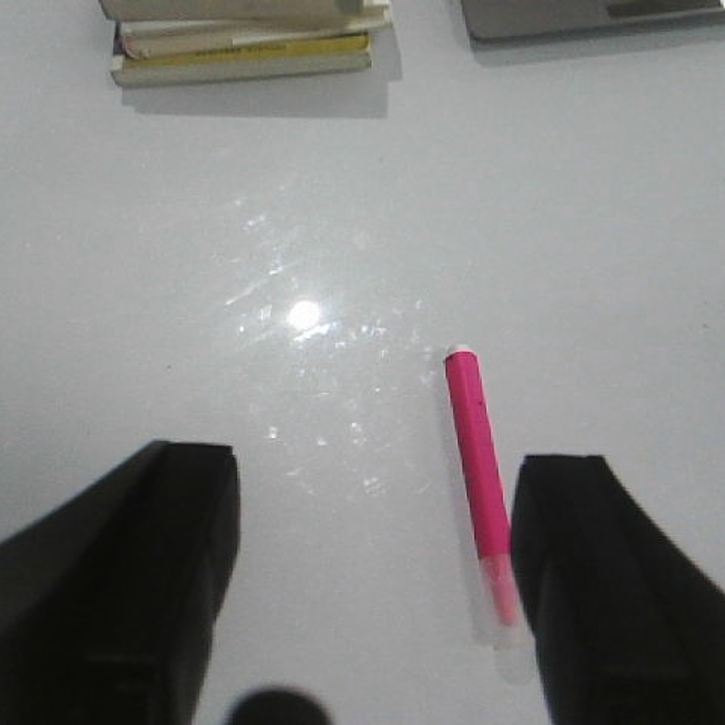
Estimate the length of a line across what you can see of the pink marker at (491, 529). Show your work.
True span ≈ 12.6 cm
Opposite edges: (459, 347), (511, 643)
Apparent span = √((511 - 459)² + (643 - 347)²) = 301 px
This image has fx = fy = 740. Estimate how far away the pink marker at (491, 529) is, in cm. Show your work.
Depth = focal length × true span / apparent span = 740 × 12.6 / 301 = 31.0 cm
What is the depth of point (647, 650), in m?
0.074
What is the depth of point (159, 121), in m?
0.434
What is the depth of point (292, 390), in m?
0.353
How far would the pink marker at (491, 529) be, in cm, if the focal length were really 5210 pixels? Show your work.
Depth = focal length × true span / apparent span = 5210 × 12.6 / 301 = 218.1 cm
